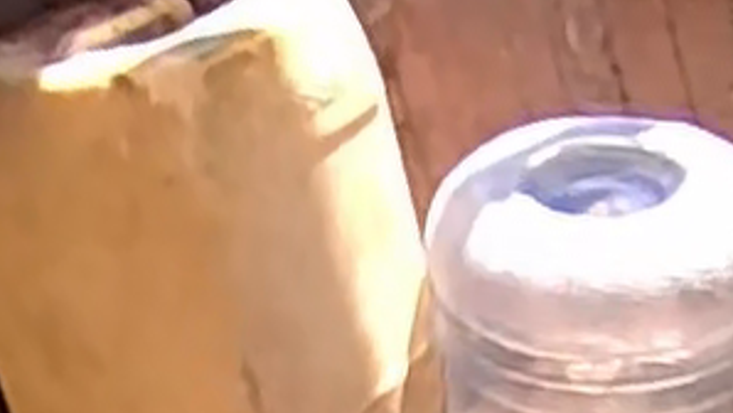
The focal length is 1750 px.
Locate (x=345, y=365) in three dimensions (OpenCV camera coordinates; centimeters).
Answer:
(-1.4, 10.7, 119.0)

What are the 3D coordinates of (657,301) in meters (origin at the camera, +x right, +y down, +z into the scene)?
(0.204, 0.066, 1.213)

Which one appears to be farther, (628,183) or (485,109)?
(485,109)

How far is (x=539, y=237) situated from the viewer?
121.9 cm

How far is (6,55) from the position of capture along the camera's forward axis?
1.11 m

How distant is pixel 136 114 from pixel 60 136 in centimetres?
6.0

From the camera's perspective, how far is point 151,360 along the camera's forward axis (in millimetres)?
1165

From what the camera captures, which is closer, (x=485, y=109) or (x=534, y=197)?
(x=534, y=197)

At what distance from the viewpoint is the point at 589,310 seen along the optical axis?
1221 millimetres

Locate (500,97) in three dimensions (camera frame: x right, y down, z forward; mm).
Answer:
(112, -91, 1459)

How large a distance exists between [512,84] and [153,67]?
1.477 ft

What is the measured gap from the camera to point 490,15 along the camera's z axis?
1.44 m

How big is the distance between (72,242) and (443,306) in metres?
0.28

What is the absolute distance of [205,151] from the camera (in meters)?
1.09

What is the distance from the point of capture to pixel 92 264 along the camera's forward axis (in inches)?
44.95

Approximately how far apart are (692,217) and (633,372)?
119 mm

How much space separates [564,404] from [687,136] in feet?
0.71

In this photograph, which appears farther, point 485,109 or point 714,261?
point 485,109

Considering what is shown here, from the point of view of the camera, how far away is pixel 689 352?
1.22 m

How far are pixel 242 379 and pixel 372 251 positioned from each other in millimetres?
162

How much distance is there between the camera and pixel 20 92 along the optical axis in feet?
3.62
